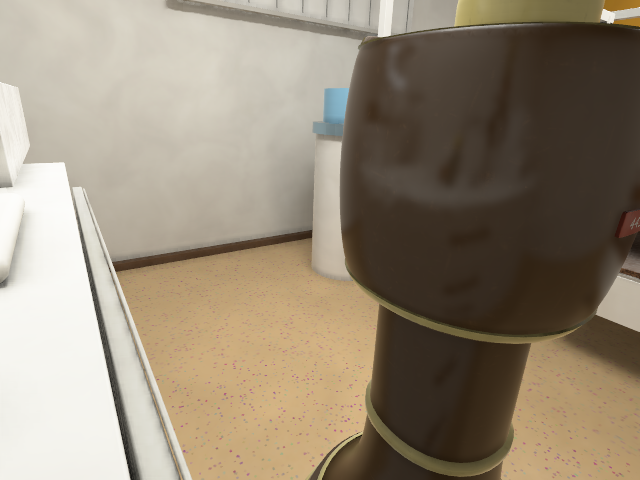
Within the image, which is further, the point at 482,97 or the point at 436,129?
the point at 436,129

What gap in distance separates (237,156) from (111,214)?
0.85 m

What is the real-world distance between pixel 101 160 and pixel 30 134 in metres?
0.33

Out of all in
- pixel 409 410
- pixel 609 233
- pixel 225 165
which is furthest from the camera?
pixel 225 165

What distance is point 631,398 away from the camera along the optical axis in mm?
1439

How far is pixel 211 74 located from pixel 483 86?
231.5 cm

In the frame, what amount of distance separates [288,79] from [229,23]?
0.50 meters

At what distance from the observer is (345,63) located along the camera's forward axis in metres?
2.83

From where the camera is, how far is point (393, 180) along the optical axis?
17.26 inches

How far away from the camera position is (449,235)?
40.8 cm

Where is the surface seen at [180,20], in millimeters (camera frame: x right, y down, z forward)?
(-790, -1242, 2170)

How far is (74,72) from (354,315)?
1.91 m

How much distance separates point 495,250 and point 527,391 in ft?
4.42

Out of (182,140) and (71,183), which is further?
(182,140)

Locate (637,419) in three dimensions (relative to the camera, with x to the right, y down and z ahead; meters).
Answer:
(1.109, 0.627, 1.339)

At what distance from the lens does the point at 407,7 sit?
2943 millimetres

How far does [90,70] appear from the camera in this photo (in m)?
2.01

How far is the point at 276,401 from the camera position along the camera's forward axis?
1357 millimetres

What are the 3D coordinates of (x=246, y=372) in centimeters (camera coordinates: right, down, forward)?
(-28.7, 51.8, 149.8)

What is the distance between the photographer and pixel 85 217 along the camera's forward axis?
0.62 meters

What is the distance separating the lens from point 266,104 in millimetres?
2592

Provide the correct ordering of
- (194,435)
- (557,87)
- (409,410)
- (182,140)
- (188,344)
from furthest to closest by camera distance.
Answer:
1. (182,140)
2. (188,344)
3. (194,435)
4. (409,410)
5. (557,87)

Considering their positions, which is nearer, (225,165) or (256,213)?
(225,165)
